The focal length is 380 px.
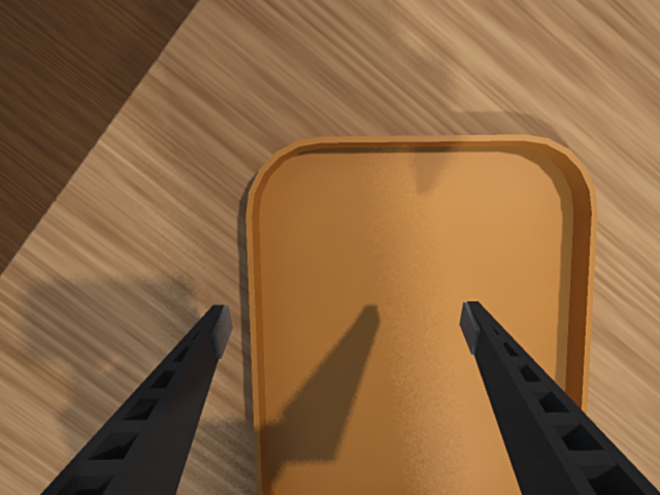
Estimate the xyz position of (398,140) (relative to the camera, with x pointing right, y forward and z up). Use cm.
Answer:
(3.5, 18.5, 5.3)

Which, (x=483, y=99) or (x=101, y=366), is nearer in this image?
(x=483, y=99)

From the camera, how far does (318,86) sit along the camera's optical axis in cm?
20.2

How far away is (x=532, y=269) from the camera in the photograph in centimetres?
20.2

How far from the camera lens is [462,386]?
0.692 feet

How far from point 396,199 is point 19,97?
956 millimetres

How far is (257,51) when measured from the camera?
0.663 ft

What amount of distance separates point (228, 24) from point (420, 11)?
101 mm

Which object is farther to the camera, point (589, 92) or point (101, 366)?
point (101, 366)

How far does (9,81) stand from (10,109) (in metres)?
0.056

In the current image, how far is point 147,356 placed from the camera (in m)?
0.222

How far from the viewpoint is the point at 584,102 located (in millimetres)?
195

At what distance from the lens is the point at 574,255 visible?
19.8 cm

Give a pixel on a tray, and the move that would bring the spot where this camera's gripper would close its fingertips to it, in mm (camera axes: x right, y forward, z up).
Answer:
(392, 300), offset (29, 66, -4)

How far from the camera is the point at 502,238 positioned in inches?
7.94

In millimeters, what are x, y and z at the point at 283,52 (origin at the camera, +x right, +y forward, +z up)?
(-24, 201, 103)

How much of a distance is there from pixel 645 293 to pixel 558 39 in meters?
0.148
